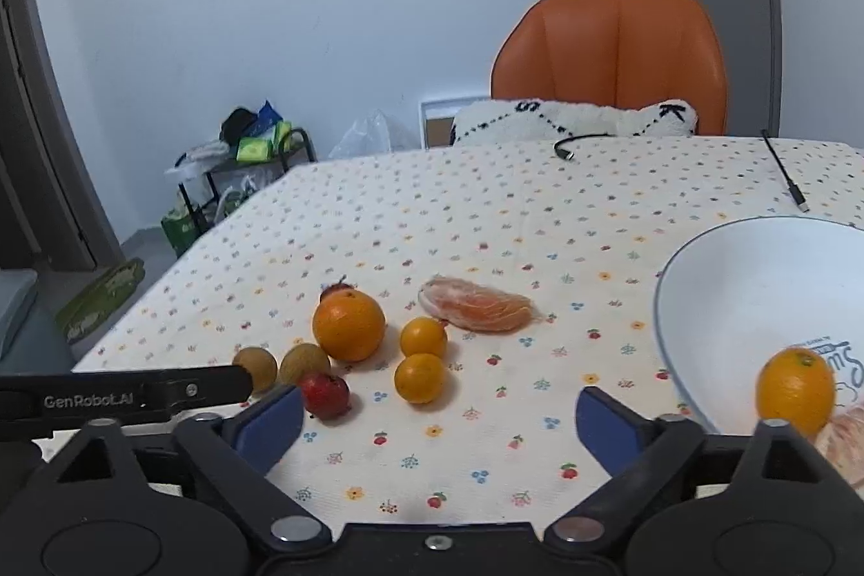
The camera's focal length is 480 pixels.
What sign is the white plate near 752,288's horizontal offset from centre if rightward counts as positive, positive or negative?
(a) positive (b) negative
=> a
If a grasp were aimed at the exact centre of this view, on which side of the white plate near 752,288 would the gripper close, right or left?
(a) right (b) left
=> b
